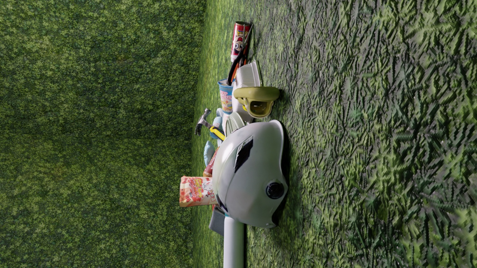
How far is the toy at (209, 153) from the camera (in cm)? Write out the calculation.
Edges: (210, 141), (205, 167)
Physical span across the line of sight ≈ 11.1 cm
Apparent span = √((210 − 205)² + (167 − 141)²) = 26 px
Focal length ≈ 340 px
Depth = focal length × physical span ÷ apparent span = 340 × 11.1 ÷ 26 = 145.2 cm
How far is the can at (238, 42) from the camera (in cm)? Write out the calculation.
Edges: (245, 21), (230, 61)
Physical span across the line of sight ≈ 14.4 cm
Apparent span = √((245 − 230)² + (61 − 21)²) = 43 px
Depth = focal length × physical span ÷ apparent span = 340 × 14.4 ÷ 43 = 113.9 cm
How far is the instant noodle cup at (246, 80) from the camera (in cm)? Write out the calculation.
Edges: (255, 60), (240, 116)
Physical span across the line of sight ≈ 17.8 cm
Apparent span = √((255 − 240)² + (116 − 60)²) = 58 px
Depth = focal length × physical span ÷ apparent span = 340 × 17.8 ÷ 58 = 104.3 cm
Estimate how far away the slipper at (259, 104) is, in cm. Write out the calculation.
Edges: (232, 94), (280, 94)
Physical span across the line of sight ≈ 11.8 cm
Apparent span = 280 − 232 = 48 px
Depth = focal length × physical span ÷ apparent span = 340 × 11.8 ÷ 48 = 83.6 cm
